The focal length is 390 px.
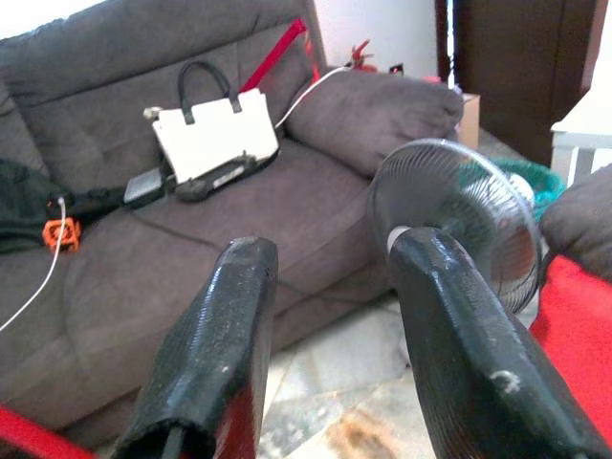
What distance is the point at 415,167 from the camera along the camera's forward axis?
65.0cm

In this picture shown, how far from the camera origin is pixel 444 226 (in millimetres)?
644

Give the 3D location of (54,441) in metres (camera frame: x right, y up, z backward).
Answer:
(-0.485, -0.401, -0.743)

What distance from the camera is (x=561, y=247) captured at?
1.484 ft

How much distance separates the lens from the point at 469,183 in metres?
0.585

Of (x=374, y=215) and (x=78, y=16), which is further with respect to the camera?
(x=78, y=16)

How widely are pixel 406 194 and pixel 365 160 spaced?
20.8 cm

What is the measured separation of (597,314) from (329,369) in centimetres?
71.3

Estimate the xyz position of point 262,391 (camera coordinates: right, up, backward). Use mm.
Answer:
(-9, -30, -72)

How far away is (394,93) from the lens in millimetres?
881

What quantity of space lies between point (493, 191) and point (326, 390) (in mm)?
639

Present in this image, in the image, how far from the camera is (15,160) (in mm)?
1027

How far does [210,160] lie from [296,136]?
0.921ft

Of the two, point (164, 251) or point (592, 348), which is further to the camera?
point (164, 251)

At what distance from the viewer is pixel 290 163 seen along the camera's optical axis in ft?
3.243

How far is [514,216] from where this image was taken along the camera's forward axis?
56.0 centimetres

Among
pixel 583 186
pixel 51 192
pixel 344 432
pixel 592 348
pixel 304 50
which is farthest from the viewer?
pixel 304 50

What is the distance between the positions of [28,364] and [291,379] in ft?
1.872

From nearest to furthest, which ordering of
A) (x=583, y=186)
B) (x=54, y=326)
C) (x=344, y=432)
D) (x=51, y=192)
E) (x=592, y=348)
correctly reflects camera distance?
(x=592, y=348)
(x=583, y=186)
(x=54, y=326)
(x=344, y=432)
(x=51, y=192)

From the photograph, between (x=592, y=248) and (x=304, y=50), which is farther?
(x=304, y=50)

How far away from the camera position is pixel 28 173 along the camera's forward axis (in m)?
1.009

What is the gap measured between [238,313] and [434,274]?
0.122 feet

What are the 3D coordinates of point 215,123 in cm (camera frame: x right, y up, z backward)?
(-24.5, 27.9, -102.4)
